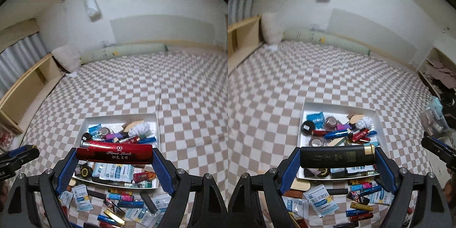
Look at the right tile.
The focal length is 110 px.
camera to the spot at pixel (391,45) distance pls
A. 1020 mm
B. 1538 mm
A
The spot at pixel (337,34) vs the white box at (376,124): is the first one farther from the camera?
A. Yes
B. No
A
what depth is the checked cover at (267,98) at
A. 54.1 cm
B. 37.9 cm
B
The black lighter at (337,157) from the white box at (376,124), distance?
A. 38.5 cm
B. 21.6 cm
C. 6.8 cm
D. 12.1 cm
A
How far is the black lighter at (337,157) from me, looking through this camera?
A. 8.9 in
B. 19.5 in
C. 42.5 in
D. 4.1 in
D
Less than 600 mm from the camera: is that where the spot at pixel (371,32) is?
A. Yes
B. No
B
